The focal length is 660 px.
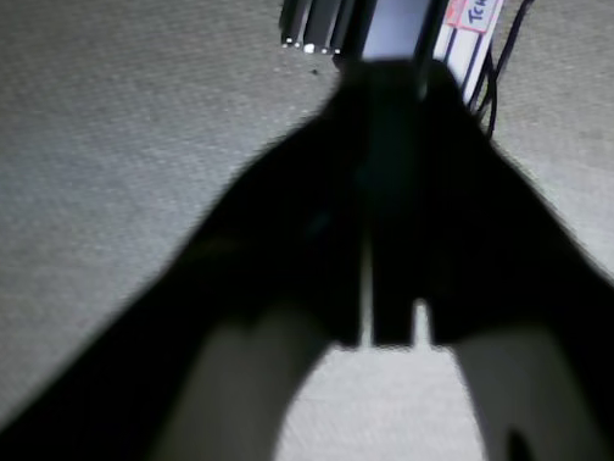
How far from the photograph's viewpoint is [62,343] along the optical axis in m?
0.938

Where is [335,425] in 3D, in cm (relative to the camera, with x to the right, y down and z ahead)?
(4.8, 28.7, 102.3)

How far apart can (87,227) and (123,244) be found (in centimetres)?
4.7

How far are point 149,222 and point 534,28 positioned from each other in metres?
0.520

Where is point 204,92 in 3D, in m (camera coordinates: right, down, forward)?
(-0.114, -0.159, 0.764)

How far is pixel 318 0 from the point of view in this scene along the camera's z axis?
2.171 feet

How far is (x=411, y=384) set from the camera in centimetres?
99.5

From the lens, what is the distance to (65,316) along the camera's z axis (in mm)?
917

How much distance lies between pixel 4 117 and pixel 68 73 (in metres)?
0.089

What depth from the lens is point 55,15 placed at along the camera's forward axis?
0.712 metres

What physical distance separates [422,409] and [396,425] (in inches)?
1.84

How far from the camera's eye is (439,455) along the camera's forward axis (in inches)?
42.54

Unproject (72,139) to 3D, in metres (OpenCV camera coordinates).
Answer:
(-0.262, -0.105, 0.786)

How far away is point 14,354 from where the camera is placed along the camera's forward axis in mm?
941

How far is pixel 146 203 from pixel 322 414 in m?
0.410

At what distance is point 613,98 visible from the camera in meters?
0.779

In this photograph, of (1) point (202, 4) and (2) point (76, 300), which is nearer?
(1) point (202, 4)

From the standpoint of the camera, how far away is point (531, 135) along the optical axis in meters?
0.803

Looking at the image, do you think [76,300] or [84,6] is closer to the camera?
[84,6]

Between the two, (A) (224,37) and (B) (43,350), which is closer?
(A) (224,37)

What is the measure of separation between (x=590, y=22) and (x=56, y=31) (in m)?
0.595
